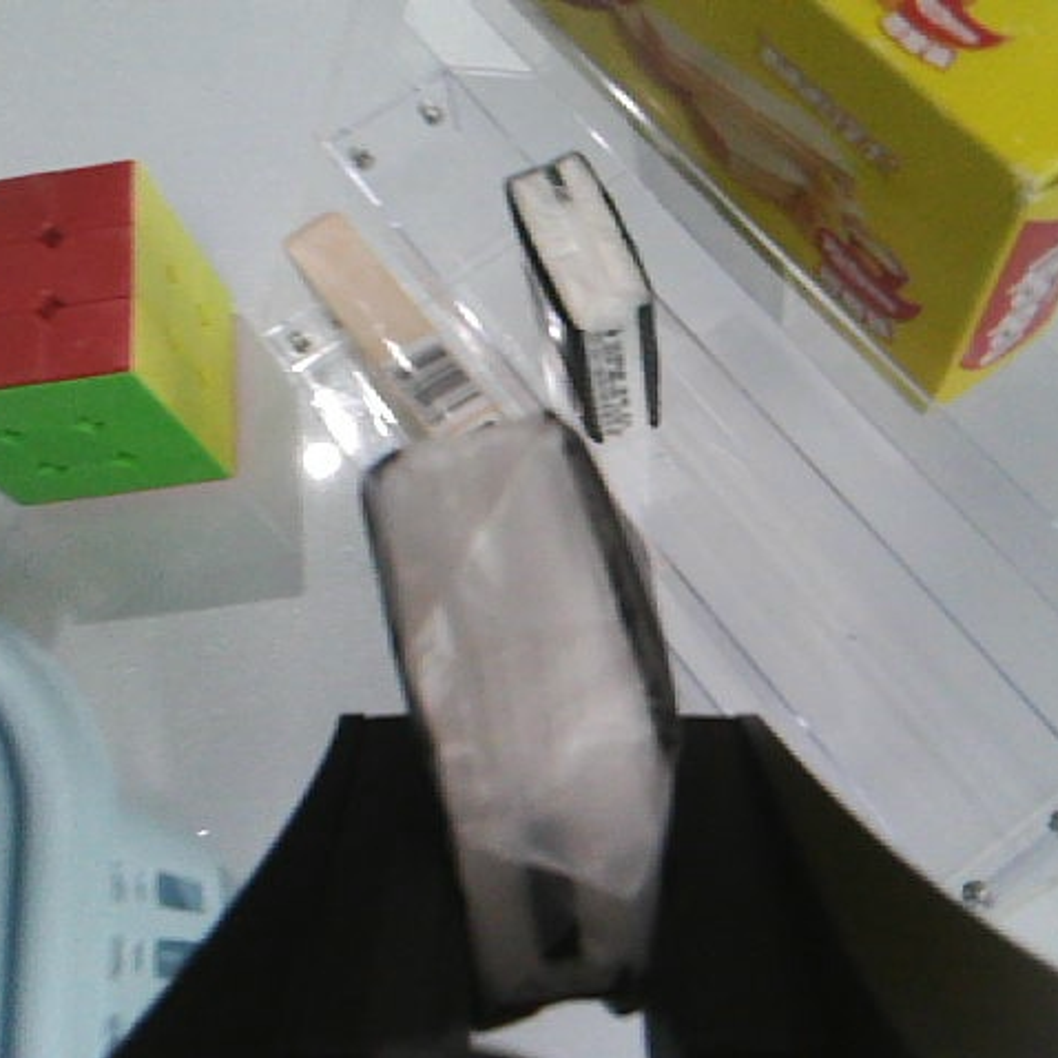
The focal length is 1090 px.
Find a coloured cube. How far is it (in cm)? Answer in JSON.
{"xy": [58, 348], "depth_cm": 36.4}
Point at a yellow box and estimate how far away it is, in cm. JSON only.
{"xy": [939, 153], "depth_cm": 20.2}
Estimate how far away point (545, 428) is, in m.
0.105
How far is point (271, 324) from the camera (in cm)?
46.9
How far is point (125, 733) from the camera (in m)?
0.409
